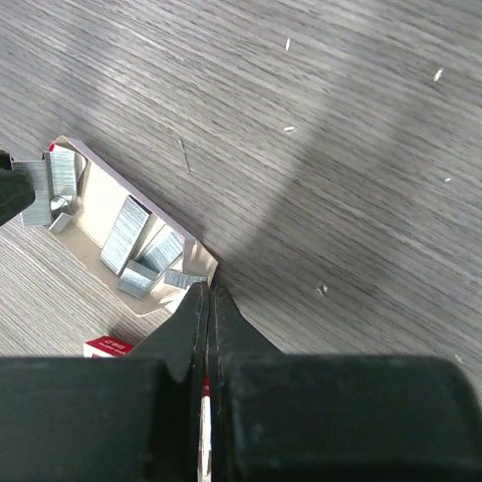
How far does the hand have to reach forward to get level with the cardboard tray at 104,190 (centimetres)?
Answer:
Roughly 4.1 cm.
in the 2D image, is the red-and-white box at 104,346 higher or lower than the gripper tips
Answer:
In the 2D image, the red-and-white box at 104,346 appears lower than the gripper tips.
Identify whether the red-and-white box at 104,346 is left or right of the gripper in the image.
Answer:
For the red-and-white box at 104,346, it's left.
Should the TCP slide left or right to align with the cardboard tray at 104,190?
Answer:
The cardboard tray at 104,190? left.
